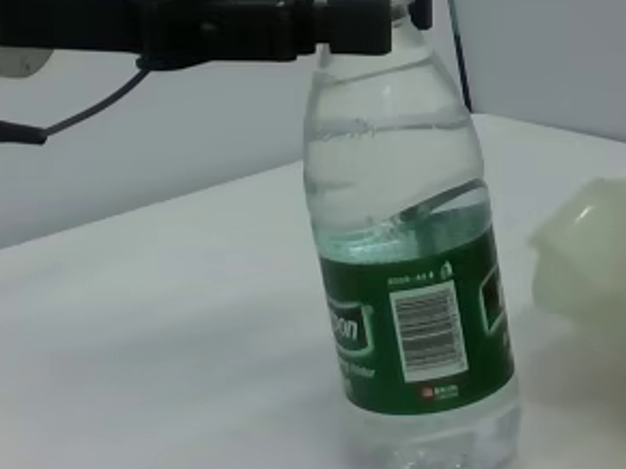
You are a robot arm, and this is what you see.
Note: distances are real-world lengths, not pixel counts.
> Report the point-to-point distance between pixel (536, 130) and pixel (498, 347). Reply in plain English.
Around 0.464 meters, point to point.
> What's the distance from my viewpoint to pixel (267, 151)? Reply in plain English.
Estimated at 0.930 meters.
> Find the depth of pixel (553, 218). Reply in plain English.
Estimated at 0.526 meters.
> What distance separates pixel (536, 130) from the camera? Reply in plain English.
Roughly 0.867 meters.
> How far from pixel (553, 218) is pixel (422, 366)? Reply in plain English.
Just about 0.137 meters.
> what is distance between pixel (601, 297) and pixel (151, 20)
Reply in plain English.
Straight line: 0.178 meters.
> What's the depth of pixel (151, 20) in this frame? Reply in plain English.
It's about 0.397 meters away.
